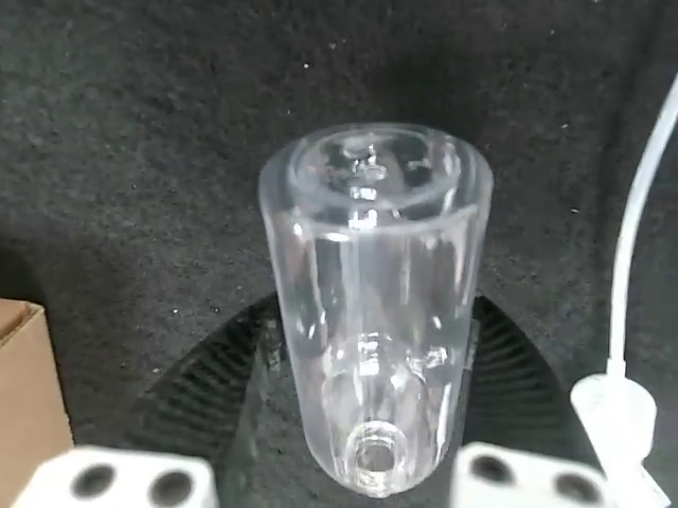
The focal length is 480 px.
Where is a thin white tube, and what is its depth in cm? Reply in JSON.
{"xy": [667, 119], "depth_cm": 11.8}
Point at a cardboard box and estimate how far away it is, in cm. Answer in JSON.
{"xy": [34, 420], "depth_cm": 15.6}
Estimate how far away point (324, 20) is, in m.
0.113
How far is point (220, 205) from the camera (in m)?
0.138
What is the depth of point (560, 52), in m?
0.113
